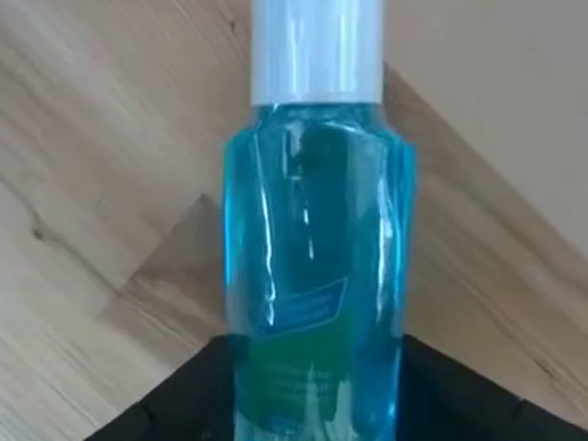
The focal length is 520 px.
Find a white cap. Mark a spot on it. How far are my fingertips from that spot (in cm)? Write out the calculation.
Where the fingertips would meet: at (316, 346), depth ≈ 11.0 cm
White cap: at (317, 40), depth ≈ 8.3 cm
Forward = object depth - fingertip depth = 8.3 - 11.0 = -2.7 cm
Right of the fingertips ≈ -0.2 cm
Down from the fingertips ≈ -5.3 cm
Distance = √(forward² + right² + down²) = √((-2.7)² + (-0.2)² + (-5.3)²) = 6.0 cm
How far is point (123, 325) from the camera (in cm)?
11.7
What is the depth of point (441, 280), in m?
0.10
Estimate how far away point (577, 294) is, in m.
0.10
